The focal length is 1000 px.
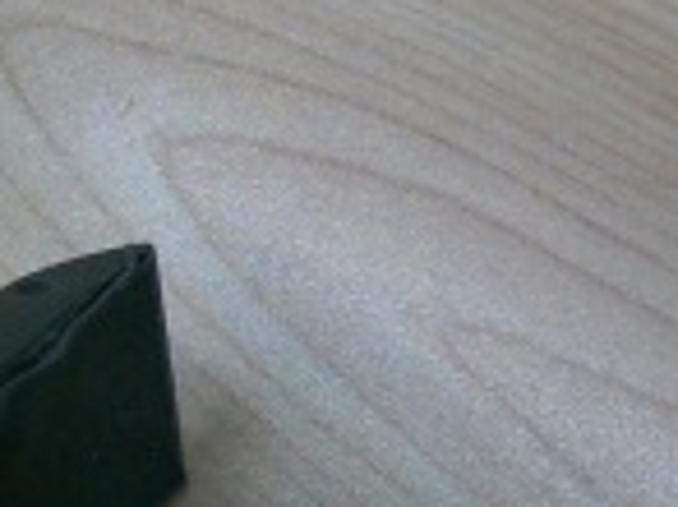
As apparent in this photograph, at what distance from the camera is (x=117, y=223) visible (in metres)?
0.114

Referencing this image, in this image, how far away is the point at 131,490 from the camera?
0.083 meters

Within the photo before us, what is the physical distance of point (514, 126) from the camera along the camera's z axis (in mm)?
109

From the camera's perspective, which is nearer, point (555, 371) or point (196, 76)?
point (555, 371)

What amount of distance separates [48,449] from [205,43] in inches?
2.44

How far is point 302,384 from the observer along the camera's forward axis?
4.01 inches

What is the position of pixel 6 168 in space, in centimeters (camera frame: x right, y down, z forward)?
(-3.5, -1.0, 12.0)

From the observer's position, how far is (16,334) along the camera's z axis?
0.245 feet

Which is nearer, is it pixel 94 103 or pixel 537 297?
pixel 537 297

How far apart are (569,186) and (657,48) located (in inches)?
0.82

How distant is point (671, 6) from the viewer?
4.40 inches

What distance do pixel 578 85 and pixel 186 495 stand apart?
59 mm

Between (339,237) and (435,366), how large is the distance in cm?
1.8

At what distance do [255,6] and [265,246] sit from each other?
32 mm

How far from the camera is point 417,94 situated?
0.113m

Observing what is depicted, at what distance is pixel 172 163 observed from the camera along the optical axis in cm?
11.6

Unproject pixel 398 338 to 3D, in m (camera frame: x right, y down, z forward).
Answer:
(0.006, 0.009, 0.102)

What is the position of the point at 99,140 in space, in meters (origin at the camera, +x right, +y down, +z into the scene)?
(-0.026, -0.013, 0.119)

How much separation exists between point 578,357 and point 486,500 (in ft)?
0.054

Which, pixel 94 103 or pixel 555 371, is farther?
pixel 94 103

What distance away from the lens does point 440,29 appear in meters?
0.116
